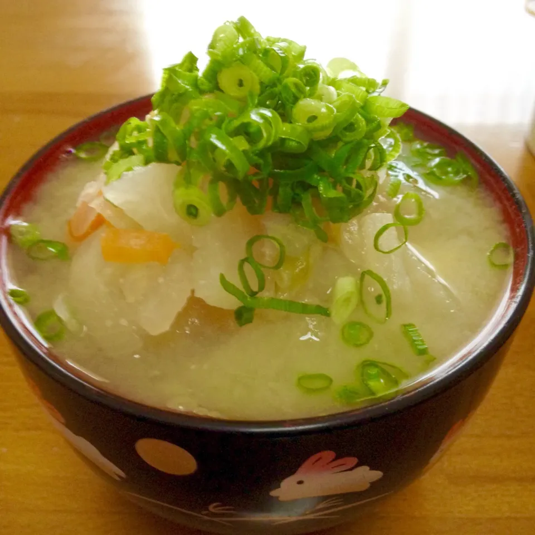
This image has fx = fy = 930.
For a two-finger grasp, how wide is the chopped green onion at <265, 131>? Measure in centimetres. Leave out the unit. -> 5.7
Estimate the miso soup's real width, not how big it looks in the image. Measure in centimetres. Leave out the unit. -> 10.2
Tell me the distance from the camera to the orange carrot slice at <135, 246>. Measure in centimetres. Leave out the unit. -> 18.9
